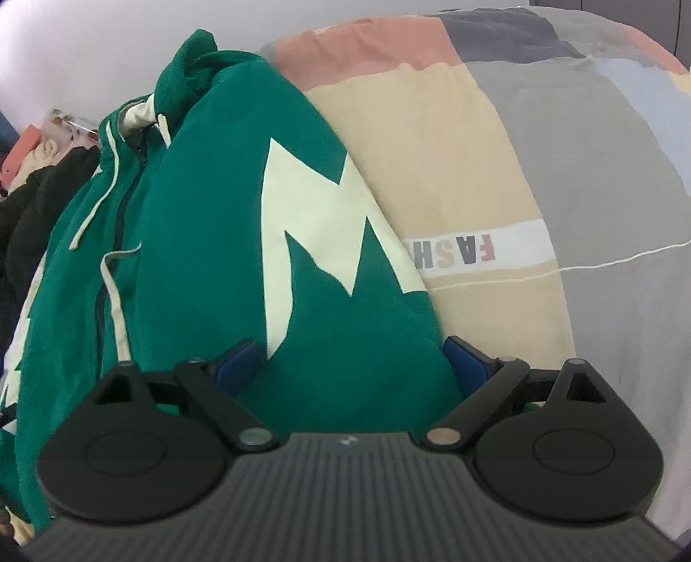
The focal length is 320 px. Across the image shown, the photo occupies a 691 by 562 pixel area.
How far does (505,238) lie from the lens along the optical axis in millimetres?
174

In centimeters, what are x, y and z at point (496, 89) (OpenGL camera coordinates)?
(13.1, 16.5, -23.6)

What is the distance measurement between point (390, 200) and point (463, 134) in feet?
0.280

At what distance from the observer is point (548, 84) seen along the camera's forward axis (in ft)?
0.729

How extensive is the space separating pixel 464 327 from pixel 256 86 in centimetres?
22.7

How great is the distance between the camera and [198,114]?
0.706 ft

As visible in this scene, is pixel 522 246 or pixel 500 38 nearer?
pixel 522 246

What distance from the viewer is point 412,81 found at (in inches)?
10.49

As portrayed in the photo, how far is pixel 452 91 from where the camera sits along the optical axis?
0.813 ft

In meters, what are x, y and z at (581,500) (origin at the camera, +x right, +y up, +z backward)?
(0.038, -0.038, -0.032)

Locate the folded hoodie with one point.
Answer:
[207, 241]

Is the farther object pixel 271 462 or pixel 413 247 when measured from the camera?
pixel 413 247

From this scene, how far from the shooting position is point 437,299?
171 millimetres

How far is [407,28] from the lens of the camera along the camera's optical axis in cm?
29.7

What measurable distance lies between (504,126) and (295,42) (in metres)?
0.286

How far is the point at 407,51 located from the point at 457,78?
7.5cm

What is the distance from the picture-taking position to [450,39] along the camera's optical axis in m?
0.277

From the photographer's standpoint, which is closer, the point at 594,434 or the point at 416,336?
the point at 594,434
